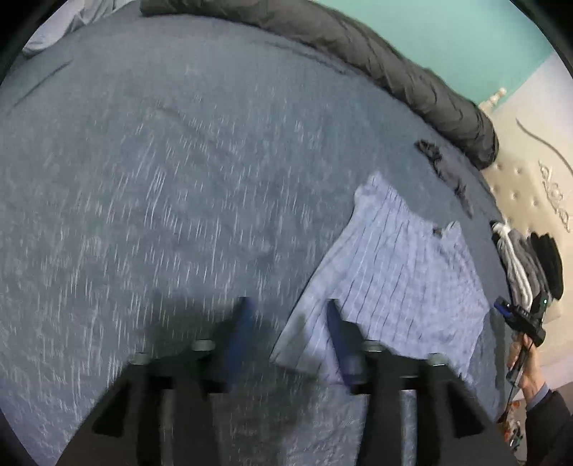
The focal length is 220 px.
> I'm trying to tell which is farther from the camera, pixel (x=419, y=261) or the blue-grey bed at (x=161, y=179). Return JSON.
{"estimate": "pixel (x=419, y=261)"}
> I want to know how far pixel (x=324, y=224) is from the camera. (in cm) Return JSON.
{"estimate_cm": 21.3}
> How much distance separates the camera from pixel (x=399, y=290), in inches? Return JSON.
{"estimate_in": 9.0}
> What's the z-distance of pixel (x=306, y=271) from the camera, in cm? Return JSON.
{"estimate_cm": 18.7}
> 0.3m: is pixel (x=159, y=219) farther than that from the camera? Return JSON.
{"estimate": false}
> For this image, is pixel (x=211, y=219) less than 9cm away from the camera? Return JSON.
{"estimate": false}
